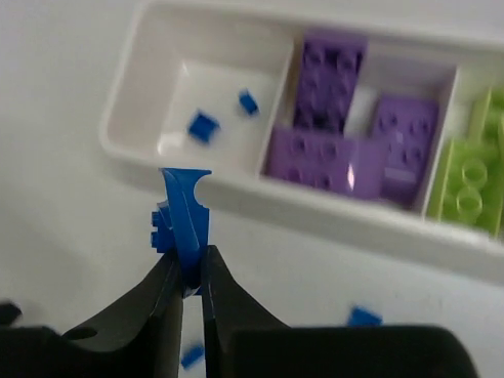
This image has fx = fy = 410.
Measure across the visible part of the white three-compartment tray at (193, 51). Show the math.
True size ≈ 12.1 cm
Opposite edges: (312, 232), (351, 20)
Size in the image = √((351 − 312)² + (232 − 20)²) = 216 px
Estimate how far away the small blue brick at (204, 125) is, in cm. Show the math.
True size ≈ 1.7 cm
Opposite edges: (197, 139), (210, 116)
Size in the image = √((210 − 197)² + (139 − 116)²) = 26 px
Depth = focal length × true size ÷ size in the image = 410 × 1.7 ÷ 26 = 26.8 cm
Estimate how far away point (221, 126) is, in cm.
27.2
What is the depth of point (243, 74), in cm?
27.2
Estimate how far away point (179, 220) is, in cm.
13.9
